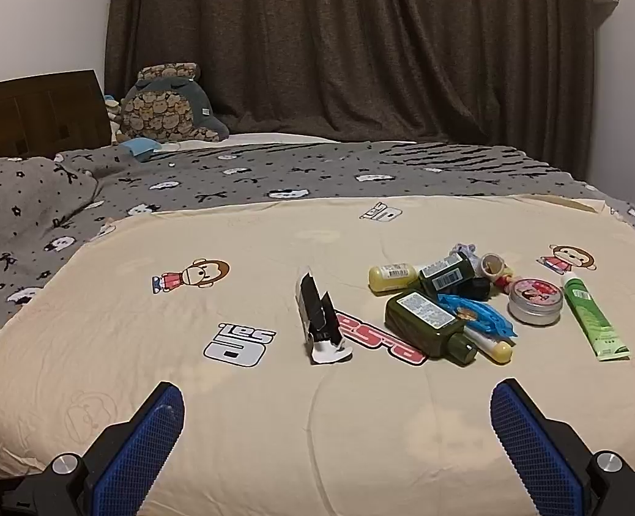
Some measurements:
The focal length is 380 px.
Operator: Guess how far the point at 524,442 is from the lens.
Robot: It's about 79 mm away.
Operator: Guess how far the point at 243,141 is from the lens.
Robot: It's about 1578 mm away.
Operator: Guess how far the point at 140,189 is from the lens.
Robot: It's about 976 mm away.
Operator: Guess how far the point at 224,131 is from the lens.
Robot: It's about 1689 mm away.
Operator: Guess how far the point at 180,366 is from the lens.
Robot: It's about 352 mm away.
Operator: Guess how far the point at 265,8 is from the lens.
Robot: It's about 1479 mm away.
